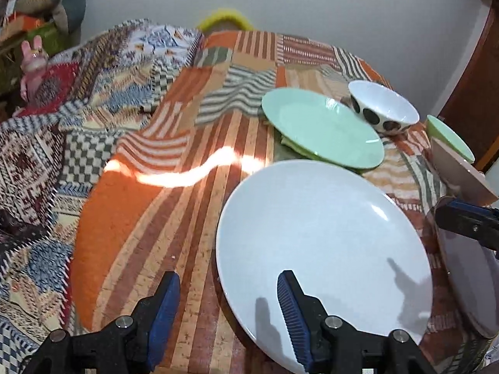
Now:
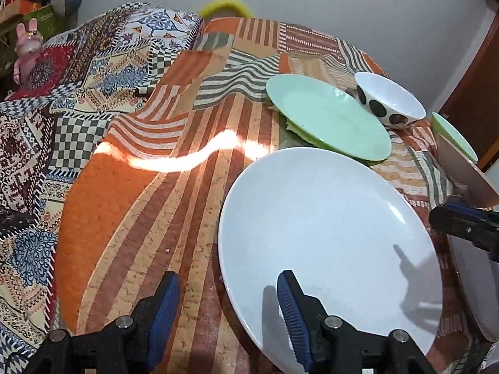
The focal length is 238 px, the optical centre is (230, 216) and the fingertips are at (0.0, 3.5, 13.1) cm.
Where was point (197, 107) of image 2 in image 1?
[198, 124]
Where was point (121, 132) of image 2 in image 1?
[128, 150]
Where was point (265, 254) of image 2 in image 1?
[258, 259]
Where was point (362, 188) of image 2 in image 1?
[355, 194]
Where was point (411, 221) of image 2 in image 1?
[402, 225]
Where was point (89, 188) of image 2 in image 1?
[101, 203]
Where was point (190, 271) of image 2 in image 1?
[192, 274]
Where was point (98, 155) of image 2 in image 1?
[108, 173]
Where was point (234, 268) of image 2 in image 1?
[231, 271]
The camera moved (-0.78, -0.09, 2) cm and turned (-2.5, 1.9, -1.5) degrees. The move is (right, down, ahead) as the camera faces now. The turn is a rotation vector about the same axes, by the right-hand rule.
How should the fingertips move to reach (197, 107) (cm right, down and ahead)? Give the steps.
Same point in image 1: (198, 124)
Lens distortion: small
Corrected for the turn = (198, 124) rotated by (2.5, -1.9, 1.5) degrees = (192, 110)
Shift in x = 192 − 197 = -5 px, too small to triangulate
Depth by eye ≈ 28.5 cm
Right of the camera ≈ -4.3 cm
Down from the camera ≈ -14.2 cm
From the fingertips = (right, down, depth) − fingertips = (-4.3, -14.2, 28.5) − (0.0, 3.5, 13.1) = (-4.3, -17.7, 15.4) cm
Between the fingers? no
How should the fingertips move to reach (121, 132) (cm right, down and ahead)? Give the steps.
Same point in image 1: (128, 150)
Lens distortion: too large to triangulate
Depth by eye ≈ 23.1 cm
Right of the camera ≈ -12.1 cm
Down from the camera ≈ -9.2 cm
From the fingertips = (right, down, depth) − fingertips = (-12.1, -9.2, 23.1) − (0.0, 3.5, 13.1) = (-12.1, -12.7, 10.0) cm
Between the fingers? no
